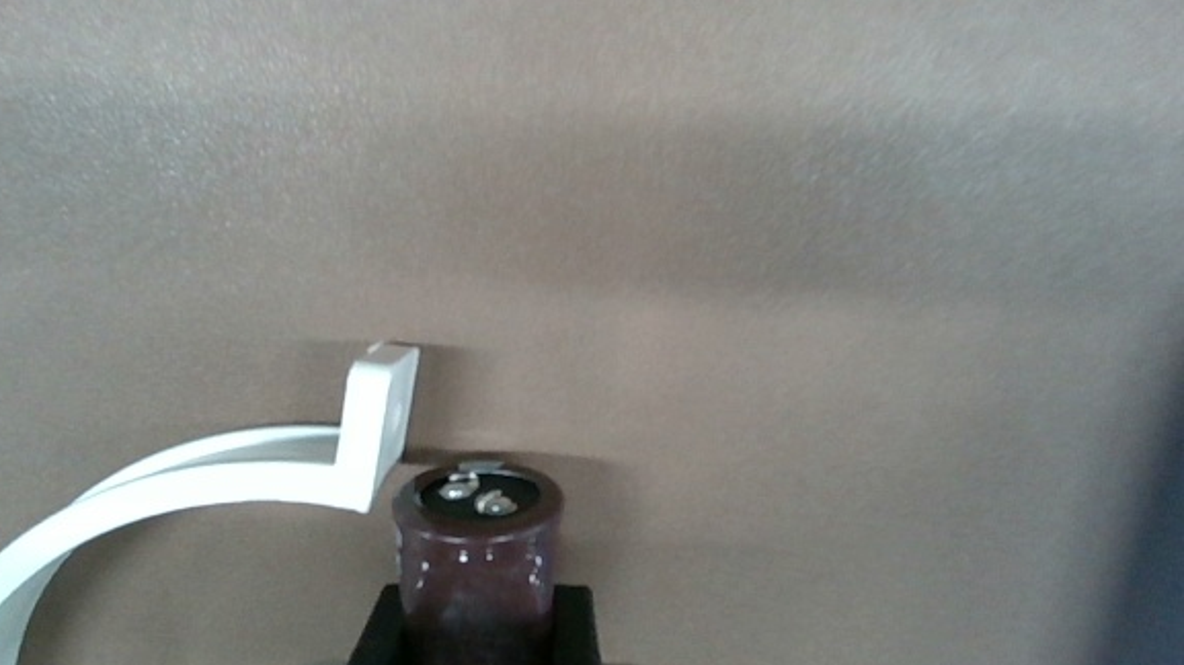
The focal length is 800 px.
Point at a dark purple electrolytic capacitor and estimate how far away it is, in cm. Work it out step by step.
Position in the image: (479, 520)
Edges: (413, 647), (546, 647)
Span in pixels = 546 - 413 = 133 px
Real span: about 2.3 cm
Depth = focal length * real span / span in pixels = 800 * 2.3 / 133 = 13.8 cm
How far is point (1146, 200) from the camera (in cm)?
14.2
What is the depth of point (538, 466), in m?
0.16
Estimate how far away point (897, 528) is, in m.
0.16
